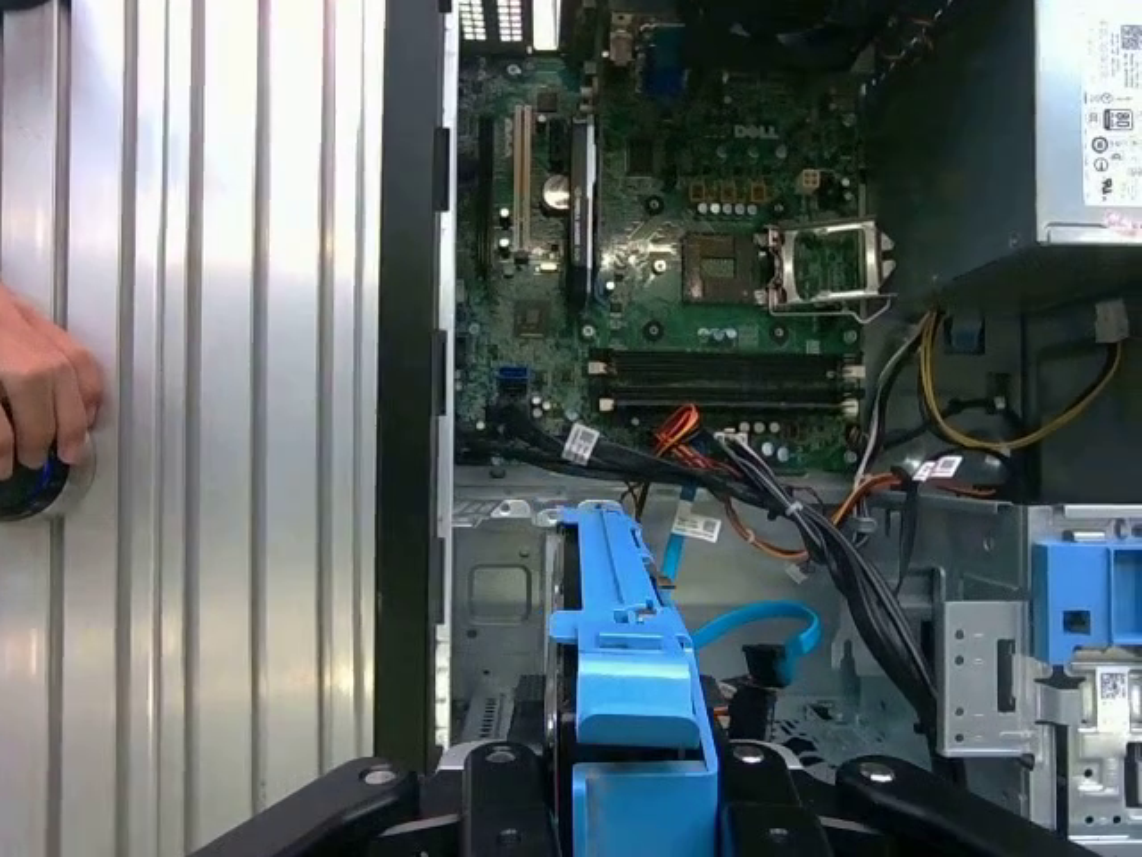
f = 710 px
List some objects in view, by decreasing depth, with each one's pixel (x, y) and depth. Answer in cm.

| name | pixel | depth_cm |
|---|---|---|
| green motherboard | [612, 274] | 42.3 |
| black cable bundle | [882, 624] | 31.8 |
| computer power supply | [1005, 147] | 30.7 |

